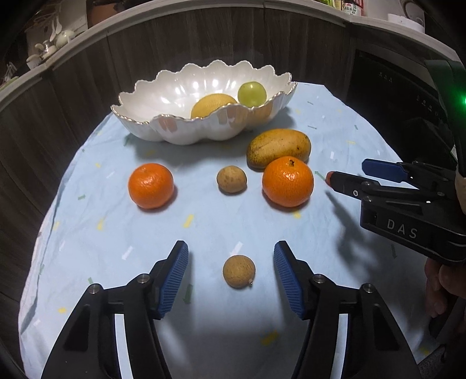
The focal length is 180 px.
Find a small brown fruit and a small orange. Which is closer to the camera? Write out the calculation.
Small brown fruit: at (238, 267), depth ≈ 10.9 cm
Small orange: at (287, 178), depth ≈ 13.9 cm
Depths: 10.9 < 13.9
Closer: small brown fruit
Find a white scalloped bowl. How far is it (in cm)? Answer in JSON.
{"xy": [143, 117], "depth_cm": 24.8}
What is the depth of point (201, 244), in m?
0.139
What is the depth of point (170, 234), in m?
0.145
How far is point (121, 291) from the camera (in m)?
0.063
